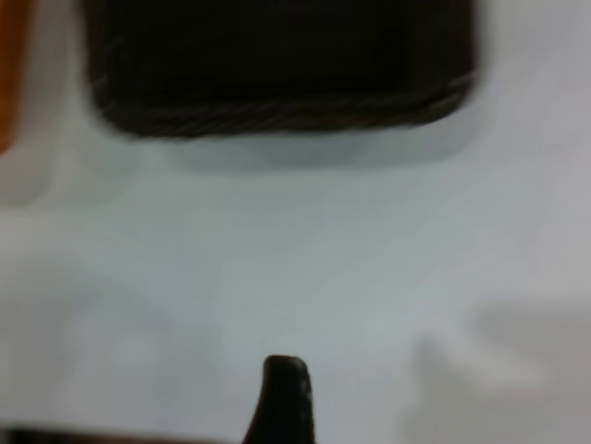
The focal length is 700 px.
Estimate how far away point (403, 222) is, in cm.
41.1
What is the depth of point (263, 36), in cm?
44.0
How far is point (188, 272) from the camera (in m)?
0.445
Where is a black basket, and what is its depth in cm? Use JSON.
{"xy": [281, 34], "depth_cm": 43.8}
